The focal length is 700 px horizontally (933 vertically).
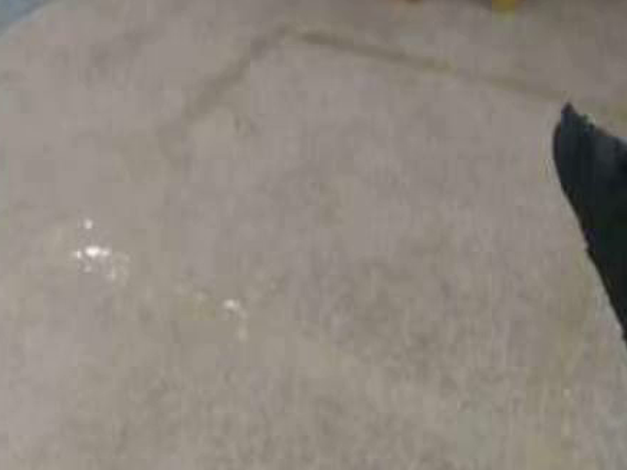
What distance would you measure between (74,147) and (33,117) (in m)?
0.123

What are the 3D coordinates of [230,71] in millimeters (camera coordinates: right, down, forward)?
(-154, -225, 1255)

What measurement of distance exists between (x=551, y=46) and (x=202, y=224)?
0.745 metres

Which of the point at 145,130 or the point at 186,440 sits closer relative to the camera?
the point at 186,440

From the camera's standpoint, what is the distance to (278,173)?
3.385ft

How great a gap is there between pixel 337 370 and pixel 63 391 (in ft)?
0.963

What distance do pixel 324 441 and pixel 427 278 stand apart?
243 mm

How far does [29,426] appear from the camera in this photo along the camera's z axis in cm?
70.2

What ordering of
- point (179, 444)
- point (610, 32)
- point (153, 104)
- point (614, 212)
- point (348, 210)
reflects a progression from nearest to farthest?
point (614, 212) < point (179, 444) < point (348, 210) < point (153, 104) < point (610, 32)

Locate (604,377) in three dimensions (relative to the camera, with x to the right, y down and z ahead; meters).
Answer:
(0.295, 0.107, 0.786)

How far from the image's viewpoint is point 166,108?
116.1 centimetres

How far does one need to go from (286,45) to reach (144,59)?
0.893 feet

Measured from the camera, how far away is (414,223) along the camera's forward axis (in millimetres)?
960

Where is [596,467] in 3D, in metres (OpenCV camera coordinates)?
(0.257, 0.159, 0.710)

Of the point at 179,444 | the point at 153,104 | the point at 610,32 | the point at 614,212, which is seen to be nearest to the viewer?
the point at 614,212

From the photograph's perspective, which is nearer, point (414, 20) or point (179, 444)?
point (179, 444)

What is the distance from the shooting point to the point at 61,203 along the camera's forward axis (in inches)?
38.08

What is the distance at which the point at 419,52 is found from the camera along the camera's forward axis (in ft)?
4.308

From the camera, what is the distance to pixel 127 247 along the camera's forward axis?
902 mm

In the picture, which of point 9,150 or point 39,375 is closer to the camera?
point 39,375

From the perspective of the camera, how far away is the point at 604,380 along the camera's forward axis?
78.6cm

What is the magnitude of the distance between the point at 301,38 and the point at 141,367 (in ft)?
2.383

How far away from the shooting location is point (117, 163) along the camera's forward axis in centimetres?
104.0
